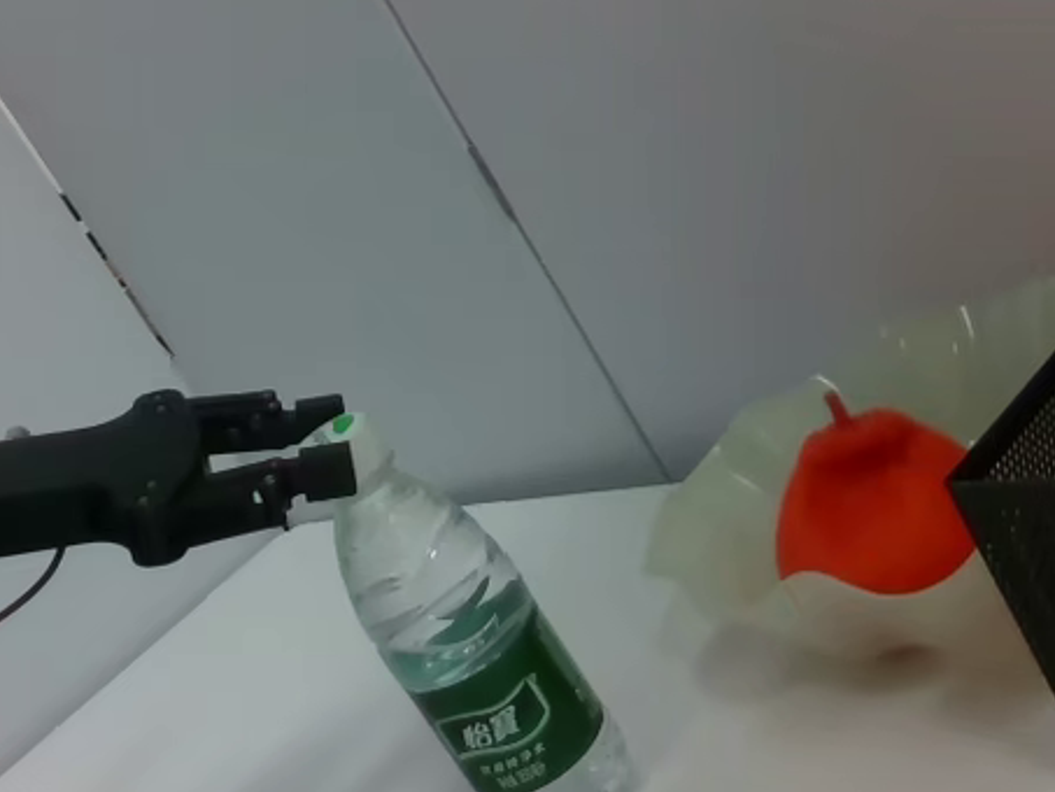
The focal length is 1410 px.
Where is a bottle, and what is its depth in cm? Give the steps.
Location: (487, 662)
Endpoints: (392, 669), (524, 586)
Apparent size = sqrt((524 - 392)**2 + (669 - 586)**2) = 156 px
Physical size ~ 5.8 cm
Depth = focal length * physical size / apparent size = 1410 * 5.8 / 156 = 52.4 cm
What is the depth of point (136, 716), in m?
0.93
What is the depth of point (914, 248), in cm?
62.1
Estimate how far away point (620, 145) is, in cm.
69.3
